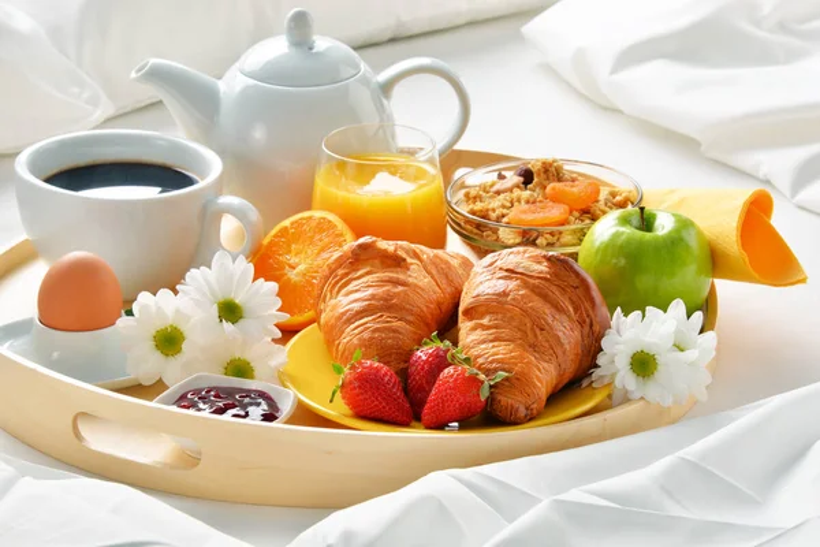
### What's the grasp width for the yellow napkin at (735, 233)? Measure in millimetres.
Approximately 63 millimetres.

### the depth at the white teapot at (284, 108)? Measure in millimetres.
Approximately 1267 millimetres.

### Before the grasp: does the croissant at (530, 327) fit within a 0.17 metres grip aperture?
Yes.

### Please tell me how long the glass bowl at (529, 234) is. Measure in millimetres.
Approximately 126 millimetres.

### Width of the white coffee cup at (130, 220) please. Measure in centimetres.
Approximately 10.0 centimetres.

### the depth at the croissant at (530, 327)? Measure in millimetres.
Approximately 1094 millimetres.

